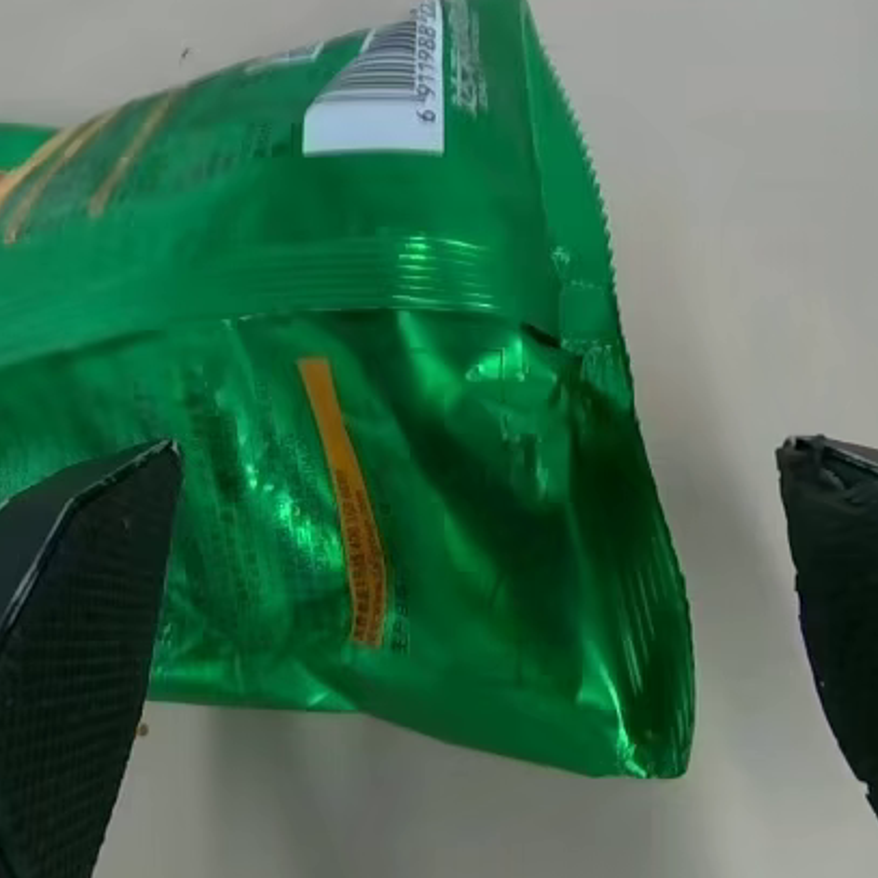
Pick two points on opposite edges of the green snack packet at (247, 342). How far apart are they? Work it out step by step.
True size ≈ 10.0 cm
Edge pixels: (201, 701), (285, 53)
Size in pixels = √((285 - 201)² + (701 - 53)²) = 653 px
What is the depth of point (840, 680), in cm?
8.5
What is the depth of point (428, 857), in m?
0.113
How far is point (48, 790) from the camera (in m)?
0.065
